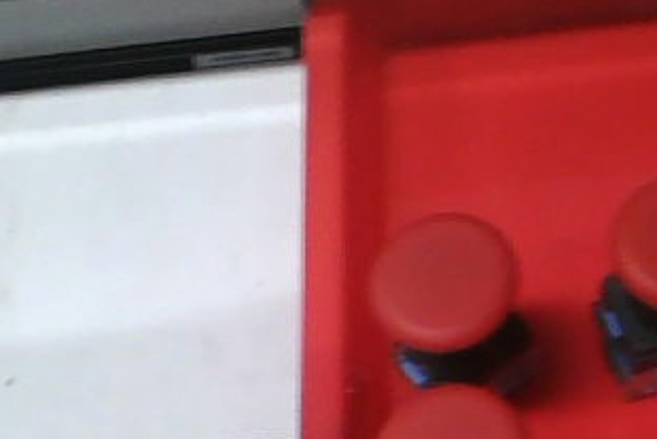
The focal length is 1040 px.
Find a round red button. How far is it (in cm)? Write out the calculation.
Location: (444, 281)
Opposite edges: (369, 283), (516, 283)
Span in the image = 516 - 369 = 147 px
Real span ≈ 3.7 cm
Depth = focal length × real span / span in the image = 1040 × 3.7 / 147 = 26.2 cm
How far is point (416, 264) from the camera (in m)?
0.27
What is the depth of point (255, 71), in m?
0.39
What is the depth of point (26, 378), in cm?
35.4
